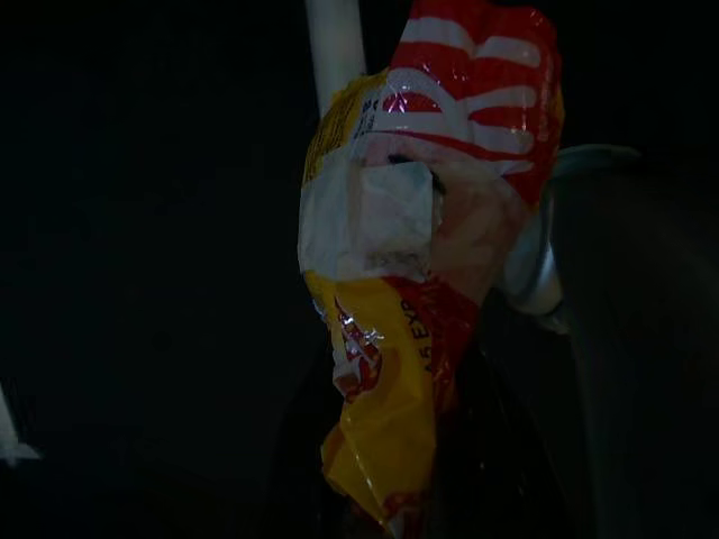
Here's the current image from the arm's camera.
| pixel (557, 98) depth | 7 cm |
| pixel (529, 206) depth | 7 cm |
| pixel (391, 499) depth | 6 cm |
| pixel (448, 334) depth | 7 cm |
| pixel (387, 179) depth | 7 cm |
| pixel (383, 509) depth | 6 cm |
